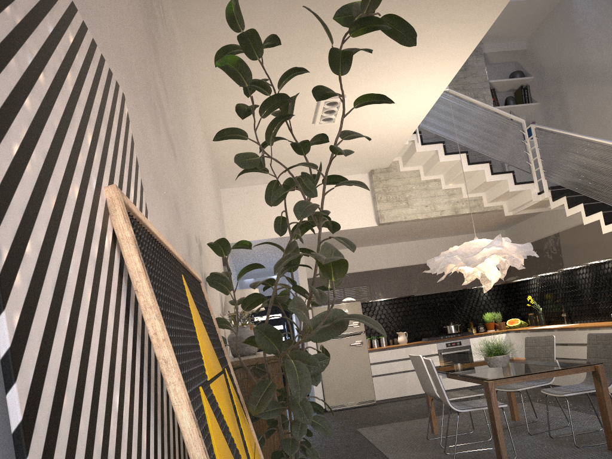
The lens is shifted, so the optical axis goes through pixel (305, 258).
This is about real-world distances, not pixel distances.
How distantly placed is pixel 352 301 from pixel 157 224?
751 cm

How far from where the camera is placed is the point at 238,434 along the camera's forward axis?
174cm

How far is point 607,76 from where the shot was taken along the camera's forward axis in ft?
22.4

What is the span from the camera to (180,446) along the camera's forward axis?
121 centimetres

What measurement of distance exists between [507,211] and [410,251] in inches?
90.0

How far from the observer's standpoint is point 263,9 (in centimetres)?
371

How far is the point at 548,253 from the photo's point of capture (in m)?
8.02

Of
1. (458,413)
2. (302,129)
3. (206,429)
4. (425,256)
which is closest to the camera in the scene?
(206,429)

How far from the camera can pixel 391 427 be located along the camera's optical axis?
6586mm

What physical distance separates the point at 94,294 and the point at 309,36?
12.4 feet

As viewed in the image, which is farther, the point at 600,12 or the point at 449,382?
the point at 449,382

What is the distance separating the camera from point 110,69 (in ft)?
4.71

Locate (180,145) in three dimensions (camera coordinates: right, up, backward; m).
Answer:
(-0.70, 0.63, -2.96)

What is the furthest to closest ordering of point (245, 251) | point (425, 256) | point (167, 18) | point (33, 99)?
point (425, 256) > point (245, 251) > point (167, 18) > point (33, 99)

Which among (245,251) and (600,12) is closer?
(600,12)

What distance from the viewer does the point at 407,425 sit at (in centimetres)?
652

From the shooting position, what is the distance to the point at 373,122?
238 inches

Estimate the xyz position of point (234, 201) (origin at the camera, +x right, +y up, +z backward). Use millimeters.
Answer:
(-1048, 844, -7763)

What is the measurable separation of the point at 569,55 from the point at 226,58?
262 inches

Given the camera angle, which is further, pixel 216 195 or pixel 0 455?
pixel 216 195

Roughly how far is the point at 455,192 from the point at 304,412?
6.20 metres

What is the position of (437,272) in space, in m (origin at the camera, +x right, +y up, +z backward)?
(1.42, -0.15, -5.71)

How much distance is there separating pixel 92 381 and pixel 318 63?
4.29 m
